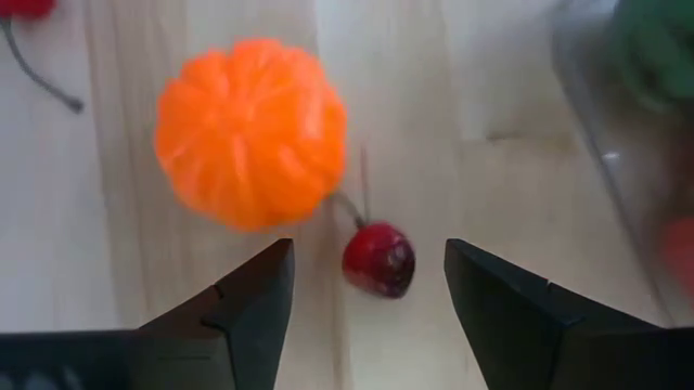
- If I'm looking through this camera, how far away is the spot at pixel [116, 294] (cm)? Return JSON.
- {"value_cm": 11.2}
- is the spot at pixel [28, 134] closer than 5 cm to the camera
Return JSON.
- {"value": false}
- Looking at this photo, what's the depth of the spot at pixel [365, 230] (cm)? Return JSON.
- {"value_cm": 11.5}
